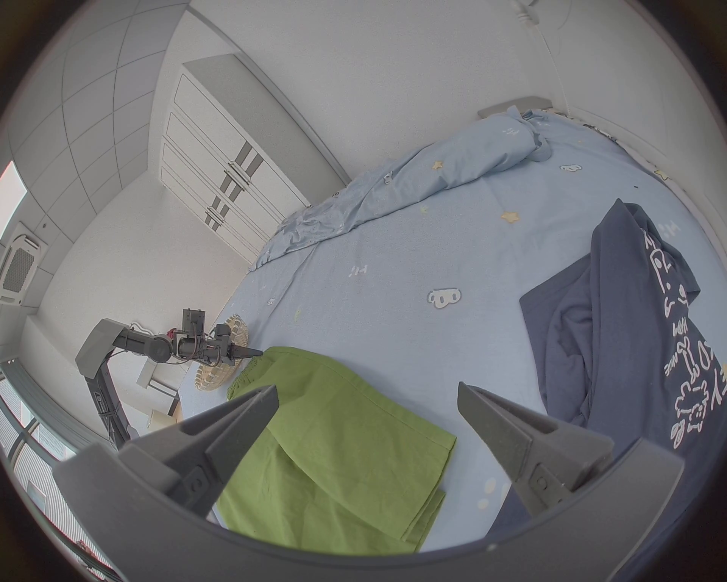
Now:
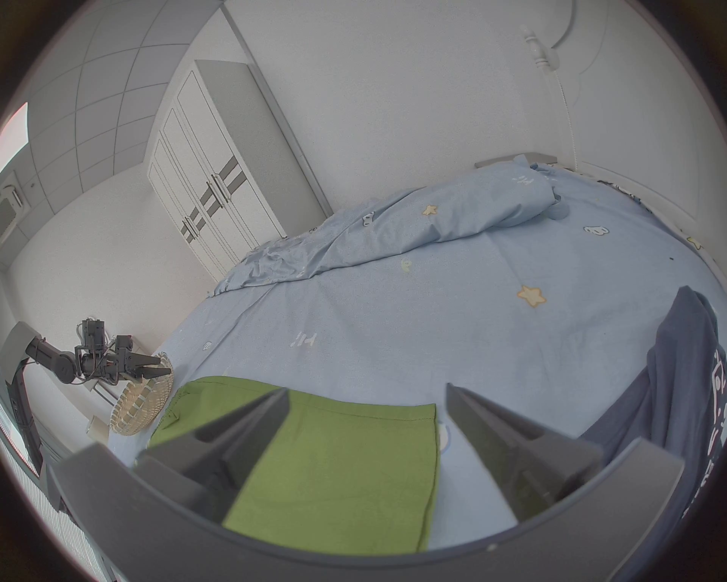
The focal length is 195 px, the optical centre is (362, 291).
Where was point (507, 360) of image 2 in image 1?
[492, 253]
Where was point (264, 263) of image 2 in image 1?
[302, 229]
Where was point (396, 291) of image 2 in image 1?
[419, 227]
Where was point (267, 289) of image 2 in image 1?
[311, 249]
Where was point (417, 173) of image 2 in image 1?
[423, 127]
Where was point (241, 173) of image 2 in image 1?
[257, 155]
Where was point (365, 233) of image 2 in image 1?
[388, 189]
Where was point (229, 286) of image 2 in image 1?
[271, 256]
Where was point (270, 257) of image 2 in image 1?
[306, 223]
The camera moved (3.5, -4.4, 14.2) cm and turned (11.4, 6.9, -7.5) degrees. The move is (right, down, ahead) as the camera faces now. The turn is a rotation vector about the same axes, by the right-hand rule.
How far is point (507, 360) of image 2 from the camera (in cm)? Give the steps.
Match in image 1: (492, 253)
Lens distortion: too large to triangulate
Estimated depth ≈ 15.3 cm
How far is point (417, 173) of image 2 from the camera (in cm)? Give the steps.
Match in image 1: (423, 127)
Lens distortion: too large to triangulate
Estimated depth ≈ 115.4 cm
